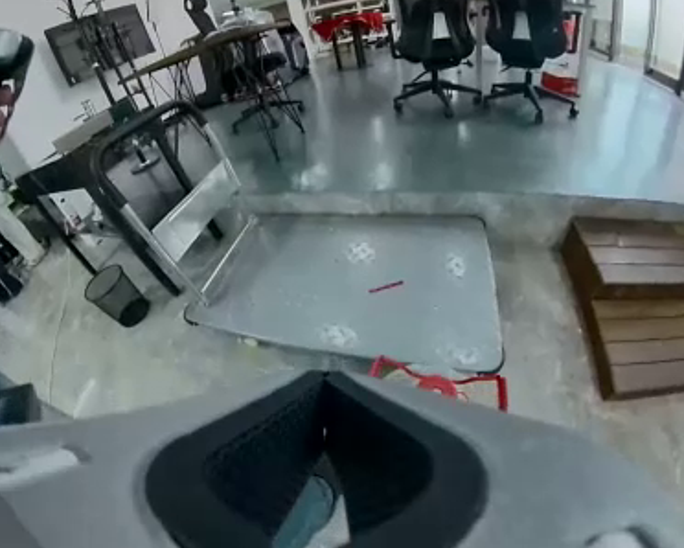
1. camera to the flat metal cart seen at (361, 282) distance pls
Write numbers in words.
ninety-seven centimetres
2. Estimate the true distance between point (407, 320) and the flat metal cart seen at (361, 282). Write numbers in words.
twenty-two centimetres
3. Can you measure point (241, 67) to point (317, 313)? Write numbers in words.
one hundred ninety-three centimetres
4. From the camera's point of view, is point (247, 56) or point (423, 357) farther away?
point (247, 56)
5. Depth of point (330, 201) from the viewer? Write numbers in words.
one hundred twenty-one centimetres
